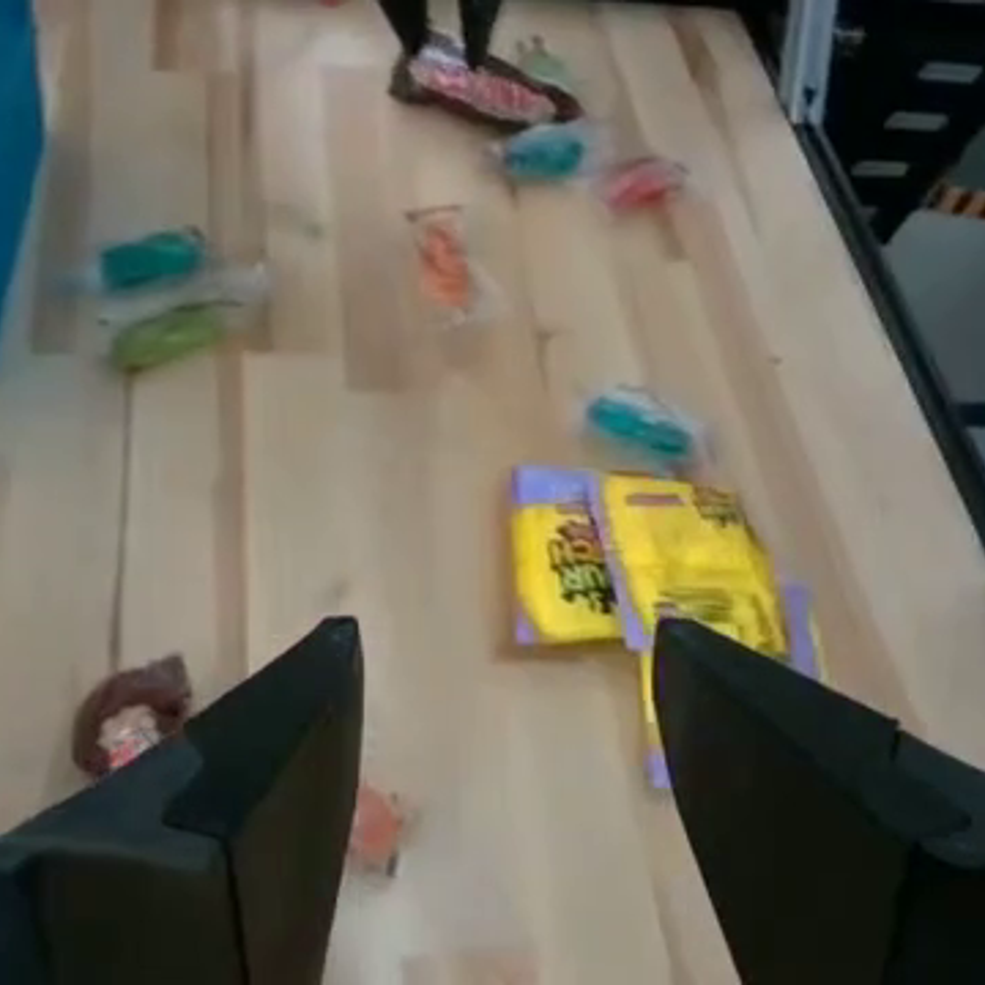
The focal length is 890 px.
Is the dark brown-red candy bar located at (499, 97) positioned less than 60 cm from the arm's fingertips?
Yep.
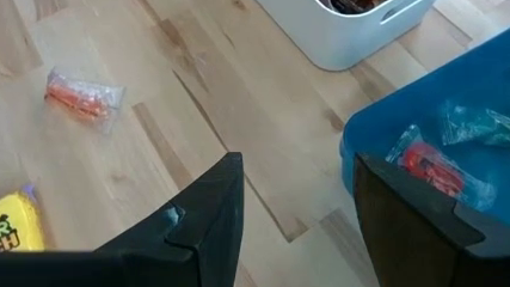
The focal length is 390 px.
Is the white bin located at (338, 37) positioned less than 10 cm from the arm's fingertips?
Nope.
